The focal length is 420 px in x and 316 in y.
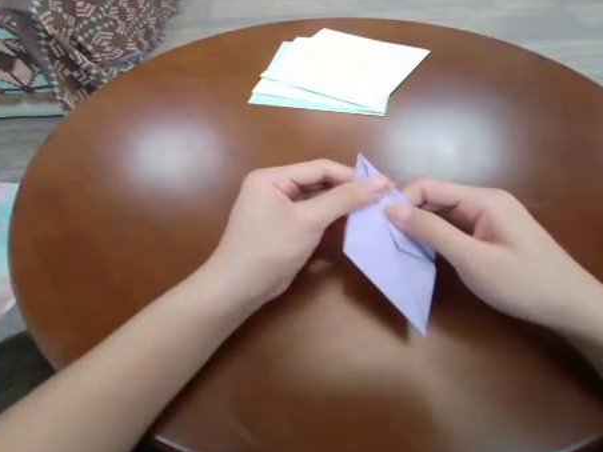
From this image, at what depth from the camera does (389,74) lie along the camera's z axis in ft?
1.449

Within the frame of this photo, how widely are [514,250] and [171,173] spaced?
0.290 metres

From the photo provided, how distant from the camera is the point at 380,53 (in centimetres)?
45.9

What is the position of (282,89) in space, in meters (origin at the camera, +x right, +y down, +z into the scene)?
(-0.020, -0.199, 0.435)

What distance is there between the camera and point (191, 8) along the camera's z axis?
5.623 feet

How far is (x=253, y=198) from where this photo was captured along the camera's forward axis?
25.9cm

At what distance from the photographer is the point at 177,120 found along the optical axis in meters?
0.428

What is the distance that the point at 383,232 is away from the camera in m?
0.262

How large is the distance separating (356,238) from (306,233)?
0.037 metres

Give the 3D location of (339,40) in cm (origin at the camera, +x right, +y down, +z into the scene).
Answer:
(5.1, -30.7, 47.6)

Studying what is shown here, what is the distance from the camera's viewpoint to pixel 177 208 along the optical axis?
36.9 cm

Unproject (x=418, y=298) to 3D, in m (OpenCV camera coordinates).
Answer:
(0.067, 0.052, 0.272)

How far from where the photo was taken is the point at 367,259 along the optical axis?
26.4cm

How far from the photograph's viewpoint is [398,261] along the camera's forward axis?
10.46 inches
